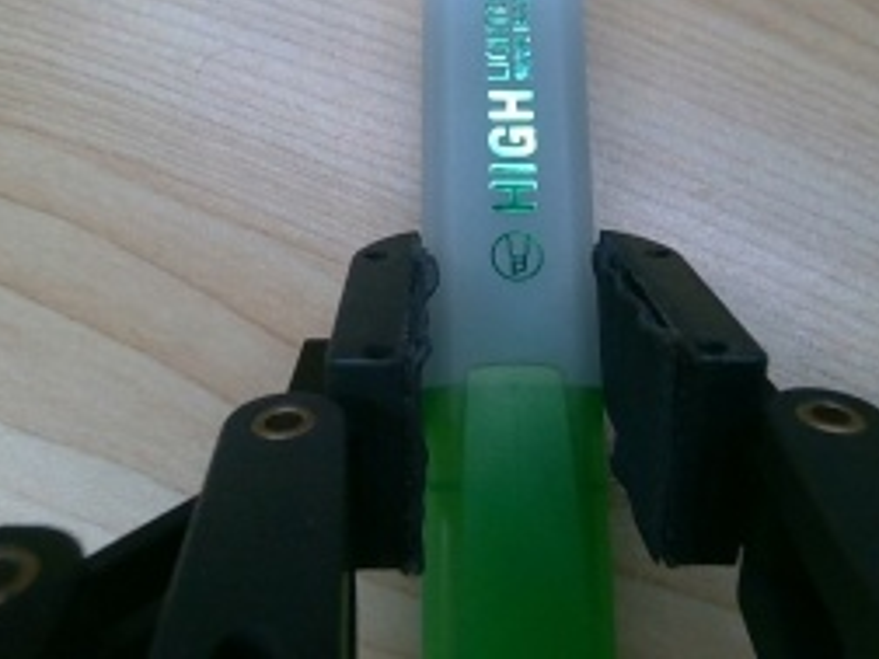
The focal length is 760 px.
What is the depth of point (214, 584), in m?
0.051
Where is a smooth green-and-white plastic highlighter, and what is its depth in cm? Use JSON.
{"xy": [514, 423], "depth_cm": 8.3}
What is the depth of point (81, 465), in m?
0.114
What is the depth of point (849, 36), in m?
0.136
